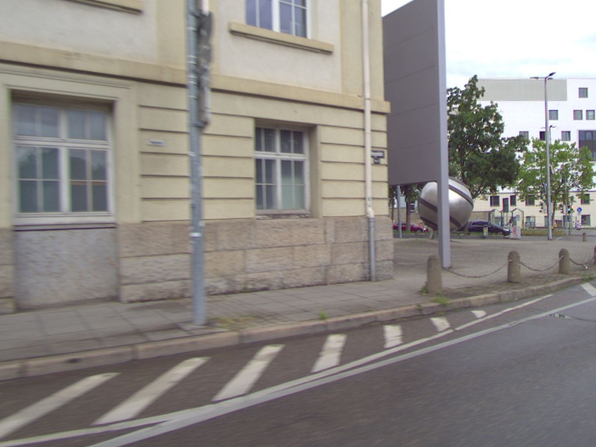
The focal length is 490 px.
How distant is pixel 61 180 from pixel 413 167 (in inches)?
397

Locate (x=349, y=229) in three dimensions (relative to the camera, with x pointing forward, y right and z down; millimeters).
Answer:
(10872, 1163, 123)

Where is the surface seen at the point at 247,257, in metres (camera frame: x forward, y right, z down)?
(9.67, -0.96, 0.64)

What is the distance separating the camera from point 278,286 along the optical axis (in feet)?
32.6

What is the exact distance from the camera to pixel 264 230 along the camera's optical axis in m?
9.85

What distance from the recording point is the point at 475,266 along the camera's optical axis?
48.1ft

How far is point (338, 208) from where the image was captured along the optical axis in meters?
10.9

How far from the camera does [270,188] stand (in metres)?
10.5

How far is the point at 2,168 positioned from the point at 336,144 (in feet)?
20.2

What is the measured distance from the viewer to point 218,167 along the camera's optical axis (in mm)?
9465

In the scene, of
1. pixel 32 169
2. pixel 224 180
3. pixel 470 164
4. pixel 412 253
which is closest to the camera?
pixel 32 169

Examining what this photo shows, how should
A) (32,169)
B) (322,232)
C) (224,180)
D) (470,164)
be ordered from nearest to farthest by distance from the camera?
(32,169)
(224,180)
(322,232)
(470,164)

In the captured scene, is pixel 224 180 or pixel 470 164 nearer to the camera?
pixel 224 180

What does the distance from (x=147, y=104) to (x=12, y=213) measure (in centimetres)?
270

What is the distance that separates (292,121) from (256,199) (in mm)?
1822

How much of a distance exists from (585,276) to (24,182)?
41.7ft

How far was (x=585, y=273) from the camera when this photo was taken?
1255 centimetres

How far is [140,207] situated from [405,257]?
1193cm

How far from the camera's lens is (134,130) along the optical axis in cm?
867

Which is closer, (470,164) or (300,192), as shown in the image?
(300,192)

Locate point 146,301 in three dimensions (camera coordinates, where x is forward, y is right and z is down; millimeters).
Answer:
(8689, -2566, 1282)

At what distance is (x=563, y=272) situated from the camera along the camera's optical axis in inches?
516

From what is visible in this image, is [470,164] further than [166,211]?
Yes
